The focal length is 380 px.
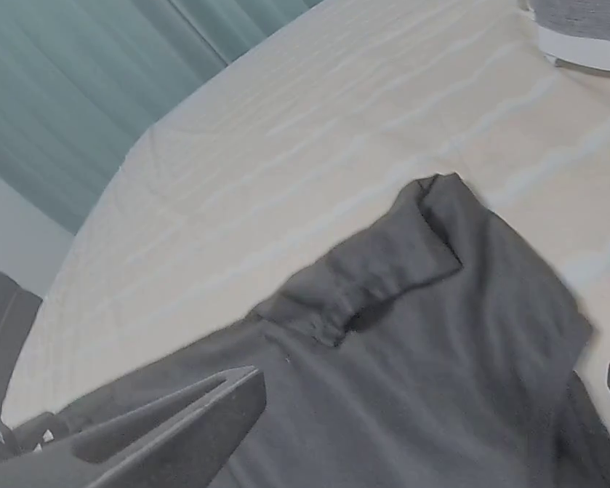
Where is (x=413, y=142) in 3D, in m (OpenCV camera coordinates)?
(0.091, -0.087, 0.308)

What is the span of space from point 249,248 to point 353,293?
0.188 meters

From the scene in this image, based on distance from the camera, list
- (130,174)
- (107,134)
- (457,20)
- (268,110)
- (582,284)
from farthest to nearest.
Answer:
(107,134) > (130,174) > (268,110) > (457,20) > (582,284)

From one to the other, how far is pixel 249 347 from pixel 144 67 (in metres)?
1.664

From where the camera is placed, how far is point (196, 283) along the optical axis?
429 millimetres

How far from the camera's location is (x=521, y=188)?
209 mm

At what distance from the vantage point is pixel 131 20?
1413mm

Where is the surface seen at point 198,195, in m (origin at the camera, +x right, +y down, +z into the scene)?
(-0.162, -0.070, 0.585)

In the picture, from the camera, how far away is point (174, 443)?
0.072 m

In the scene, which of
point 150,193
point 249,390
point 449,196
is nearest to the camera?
point 249,390

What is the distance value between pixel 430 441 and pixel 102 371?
1.492ft

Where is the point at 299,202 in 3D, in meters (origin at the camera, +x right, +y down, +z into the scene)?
(-0.006, -0.040, 0.376)

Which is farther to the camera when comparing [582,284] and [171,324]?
[171,324]

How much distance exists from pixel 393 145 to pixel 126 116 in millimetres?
1819

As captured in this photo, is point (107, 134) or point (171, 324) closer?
point (171, 324)

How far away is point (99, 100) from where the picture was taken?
1.725m

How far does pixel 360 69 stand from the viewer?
1.571 ft

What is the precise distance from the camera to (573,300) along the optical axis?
0.490 feet

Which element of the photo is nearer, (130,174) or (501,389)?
(501,389)

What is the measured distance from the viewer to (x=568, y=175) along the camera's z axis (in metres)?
0.188

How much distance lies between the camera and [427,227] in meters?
0.204

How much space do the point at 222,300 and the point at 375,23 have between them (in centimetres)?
50.1

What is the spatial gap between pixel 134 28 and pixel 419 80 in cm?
154.8
